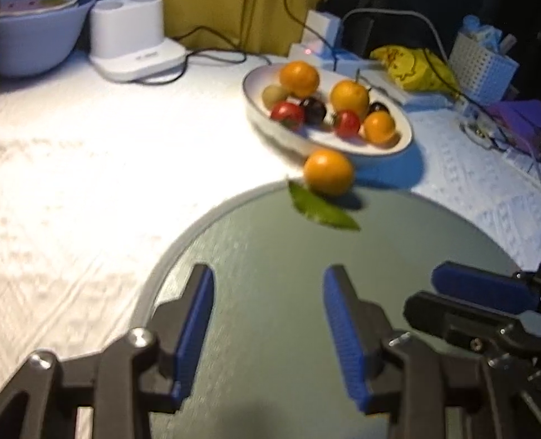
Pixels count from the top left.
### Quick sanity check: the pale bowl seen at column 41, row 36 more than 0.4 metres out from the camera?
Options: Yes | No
No

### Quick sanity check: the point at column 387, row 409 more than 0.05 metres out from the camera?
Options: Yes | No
Yes

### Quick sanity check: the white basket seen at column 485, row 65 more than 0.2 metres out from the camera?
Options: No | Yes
Yes

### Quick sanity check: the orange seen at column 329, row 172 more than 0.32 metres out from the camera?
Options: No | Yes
No

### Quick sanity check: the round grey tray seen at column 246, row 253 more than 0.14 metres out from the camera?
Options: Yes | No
Yes

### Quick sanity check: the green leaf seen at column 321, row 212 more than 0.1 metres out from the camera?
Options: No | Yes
Yes

